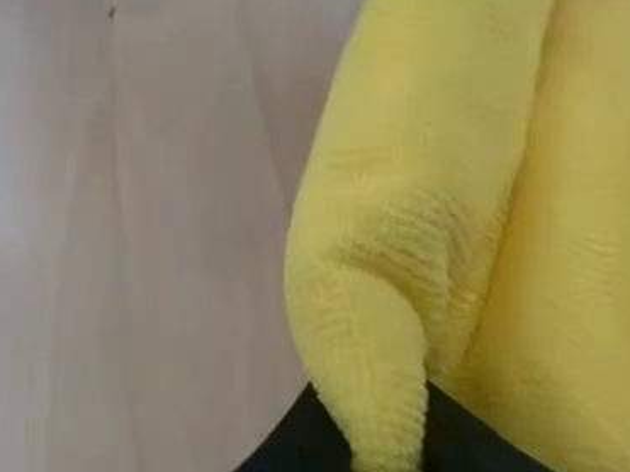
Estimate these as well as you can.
Question: How far to the left or right of where the gripper is pointing is the yellow cloth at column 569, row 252? Use cm.
Answer: 3.9 to the right

Question: Measure how far the yellow cloth sits above or below the gripper's centerline in the wrist view. Use cm.
Answer: 2.4 up

Question: What advance is still needed to bring the fingertips level with the yellow cloth? Use cm. Leave out the unit.
Answer: 0.9

